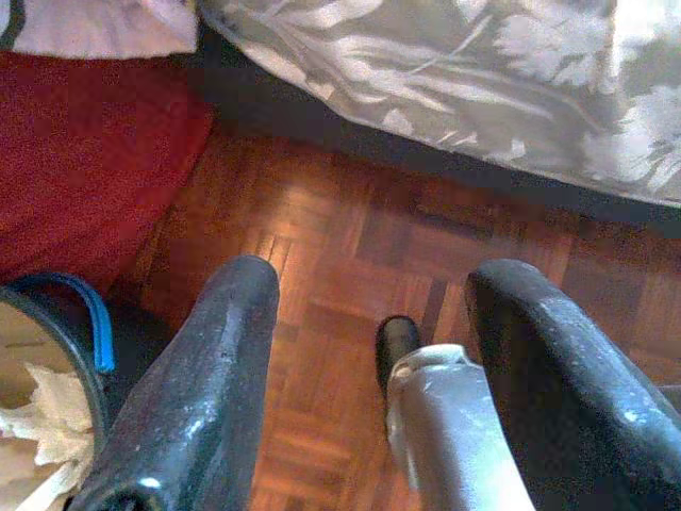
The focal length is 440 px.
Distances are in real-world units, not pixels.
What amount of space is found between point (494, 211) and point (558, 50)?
0.382 meters

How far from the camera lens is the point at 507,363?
0.082 m

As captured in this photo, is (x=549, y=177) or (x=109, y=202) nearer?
(x=549, y=177)

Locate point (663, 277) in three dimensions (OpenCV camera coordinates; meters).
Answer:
(0.492, 0.036, 0.641)

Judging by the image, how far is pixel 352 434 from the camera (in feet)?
2.135

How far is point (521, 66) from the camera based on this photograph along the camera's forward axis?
31.1cm

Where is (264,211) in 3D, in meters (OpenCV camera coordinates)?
(-0.119, -0.066, 0.674)

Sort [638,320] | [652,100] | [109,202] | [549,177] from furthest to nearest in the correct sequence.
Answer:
[638,320] > [109,202] > [549,177] > [652,100]

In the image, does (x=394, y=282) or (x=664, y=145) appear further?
(x=394, y=282)

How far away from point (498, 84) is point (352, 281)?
0.386 m

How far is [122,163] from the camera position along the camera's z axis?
537 millimetres

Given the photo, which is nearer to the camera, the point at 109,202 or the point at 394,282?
the point at 109,202

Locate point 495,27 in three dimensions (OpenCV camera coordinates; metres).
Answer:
(0.105, -0.153, 0.285)

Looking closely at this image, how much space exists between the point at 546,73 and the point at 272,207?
0.448m

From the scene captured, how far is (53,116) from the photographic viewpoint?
0.434 m

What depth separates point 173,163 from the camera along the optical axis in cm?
61.7

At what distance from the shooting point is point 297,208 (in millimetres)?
671

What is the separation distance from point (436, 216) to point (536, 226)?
154mm

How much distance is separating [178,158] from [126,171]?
0.289ft

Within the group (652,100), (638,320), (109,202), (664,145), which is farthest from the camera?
(638,320)

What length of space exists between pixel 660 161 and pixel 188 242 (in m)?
0.612

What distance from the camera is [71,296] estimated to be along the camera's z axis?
46.3cm

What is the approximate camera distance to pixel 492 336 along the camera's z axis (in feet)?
0.293
